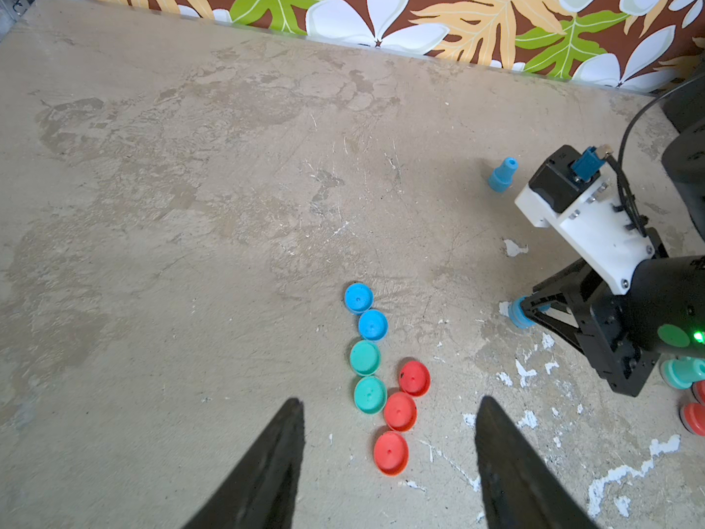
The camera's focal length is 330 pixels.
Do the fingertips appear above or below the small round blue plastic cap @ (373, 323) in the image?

Below.

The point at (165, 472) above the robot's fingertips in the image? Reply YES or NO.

NO.

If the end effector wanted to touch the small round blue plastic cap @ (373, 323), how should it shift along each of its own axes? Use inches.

Left 0.7 in; down 4.5 in; forward 6.5 in.

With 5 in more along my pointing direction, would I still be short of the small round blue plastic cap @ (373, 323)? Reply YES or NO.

YES.

